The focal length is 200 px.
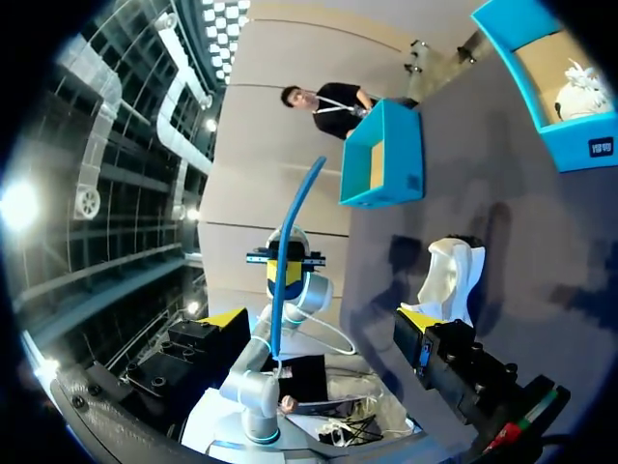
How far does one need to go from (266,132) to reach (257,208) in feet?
2.466

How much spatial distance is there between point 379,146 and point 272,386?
0.958 m

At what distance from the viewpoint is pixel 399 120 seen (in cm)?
50.9

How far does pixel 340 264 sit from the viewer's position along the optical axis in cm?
202.9

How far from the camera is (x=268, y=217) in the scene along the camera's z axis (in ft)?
5.795

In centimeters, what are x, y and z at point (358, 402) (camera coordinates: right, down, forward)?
(48.2, 221.7, 204.6)

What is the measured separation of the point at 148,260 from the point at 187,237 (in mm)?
1569

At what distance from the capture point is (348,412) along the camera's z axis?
214.2 centimetres

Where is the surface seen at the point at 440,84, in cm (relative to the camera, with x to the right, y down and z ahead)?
(104.7, -136.0, 119.1)

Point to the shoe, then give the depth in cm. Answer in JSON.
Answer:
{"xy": [450, 276], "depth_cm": 35.6}

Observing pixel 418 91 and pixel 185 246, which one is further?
pixel 185 246

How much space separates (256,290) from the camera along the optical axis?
2.022m

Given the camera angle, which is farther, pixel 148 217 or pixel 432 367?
pixel 148 217

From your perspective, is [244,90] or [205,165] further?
[205,165]

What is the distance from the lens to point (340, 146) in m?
1.906

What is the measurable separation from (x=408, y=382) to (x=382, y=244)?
501 millimetres

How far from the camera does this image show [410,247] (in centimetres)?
57.6

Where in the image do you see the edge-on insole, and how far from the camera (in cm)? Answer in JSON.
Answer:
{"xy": [281, 263], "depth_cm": 21.8}

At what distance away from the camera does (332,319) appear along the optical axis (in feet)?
7.028
